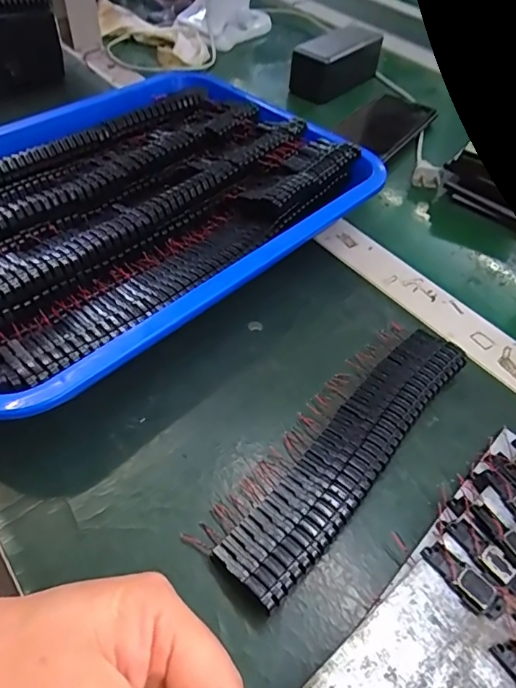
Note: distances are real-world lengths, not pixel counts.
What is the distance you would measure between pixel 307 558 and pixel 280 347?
14.4 centimetres

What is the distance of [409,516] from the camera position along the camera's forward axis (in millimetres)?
270

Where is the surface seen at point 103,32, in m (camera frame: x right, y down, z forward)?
(-0.208, -0.421, 0.681)

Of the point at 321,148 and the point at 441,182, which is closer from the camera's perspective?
the point at 321,148

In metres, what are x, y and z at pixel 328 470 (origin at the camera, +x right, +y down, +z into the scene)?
(0.038, 0.068, 0.269)

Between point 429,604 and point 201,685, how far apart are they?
115 millimetres

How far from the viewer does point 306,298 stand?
374 mm

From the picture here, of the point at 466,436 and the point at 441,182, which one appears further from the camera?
the point at 441,182

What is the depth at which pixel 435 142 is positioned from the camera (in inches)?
21.93

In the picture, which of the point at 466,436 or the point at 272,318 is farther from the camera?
the point at 272,318

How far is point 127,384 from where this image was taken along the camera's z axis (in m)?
0.309

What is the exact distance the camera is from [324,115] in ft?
1.954

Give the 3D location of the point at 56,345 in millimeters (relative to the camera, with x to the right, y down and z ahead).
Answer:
(-114, 1, 287)

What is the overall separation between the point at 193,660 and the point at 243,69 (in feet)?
2.551

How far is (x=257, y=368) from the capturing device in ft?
1.075

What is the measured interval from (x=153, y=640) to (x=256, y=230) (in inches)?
10.58

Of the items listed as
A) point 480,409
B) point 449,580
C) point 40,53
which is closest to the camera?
point 449,580

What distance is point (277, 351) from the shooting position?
339 mm

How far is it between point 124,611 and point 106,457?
121mm

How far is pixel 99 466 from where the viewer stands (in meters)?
0.275

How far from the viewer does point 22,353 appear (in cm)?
28.4

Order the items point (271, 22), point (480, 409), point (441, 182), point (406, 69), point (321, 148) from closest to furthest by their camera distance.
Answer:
point (480, 409)
point (321, 148)
point (441, 182)
point (406, 69)
point (271, 22)

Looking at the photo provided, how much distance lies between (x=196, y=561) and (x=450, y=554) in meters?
0.122
